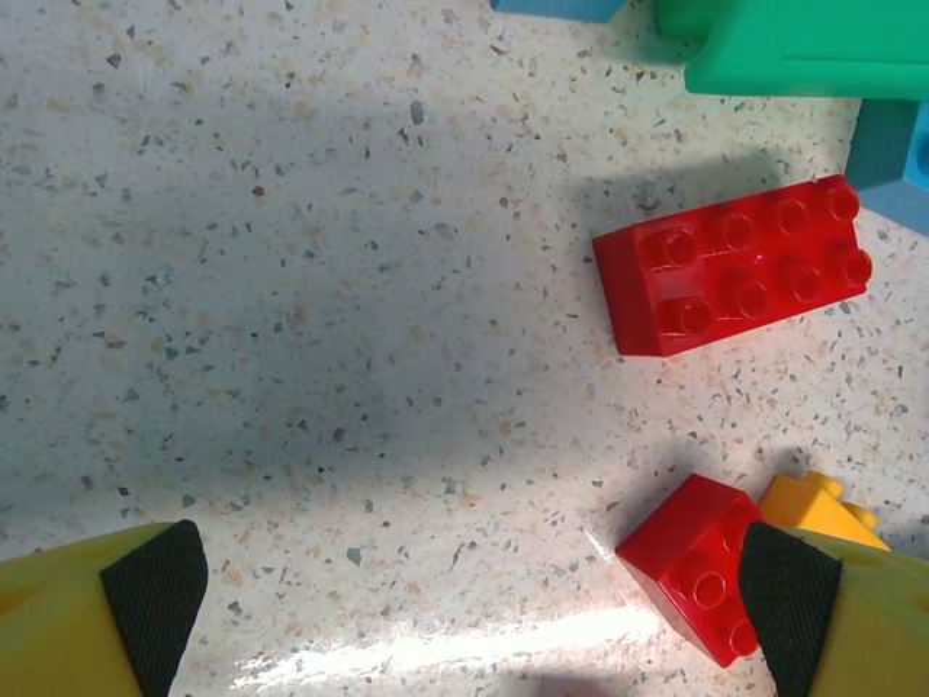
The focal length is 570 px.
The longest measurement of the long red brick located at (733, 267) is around 66 mm.
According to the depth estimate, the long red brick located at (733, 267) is 134 mm from the camera.
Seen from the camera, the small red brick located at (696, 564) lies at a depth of 132 mm.
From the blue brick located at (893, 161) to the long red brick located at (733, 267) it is 64 mm.
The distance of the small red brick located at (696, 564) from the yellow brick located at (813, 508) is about 41 mm.
